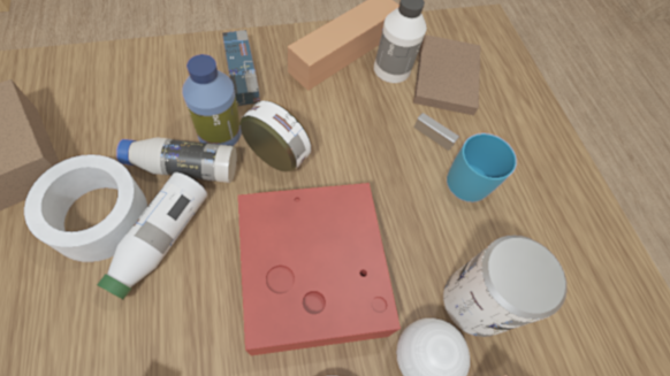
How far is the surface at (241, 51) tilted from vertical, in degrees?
about 90 degrees
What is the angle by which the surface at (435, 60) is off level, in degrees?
about 0 degrees
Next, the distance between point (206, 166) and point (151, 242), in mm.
about 103 mm
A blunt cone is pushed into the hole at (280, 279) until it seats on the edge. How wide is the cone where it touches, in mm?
about 28 mm
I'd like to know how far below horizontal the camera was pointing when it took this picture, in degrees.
about 62 degrees
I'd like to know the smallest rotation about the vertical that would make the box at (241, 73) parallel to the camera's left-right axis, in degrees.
about 76 degrees
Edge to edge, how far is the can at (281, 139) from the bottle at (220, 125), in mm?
about 11 mm
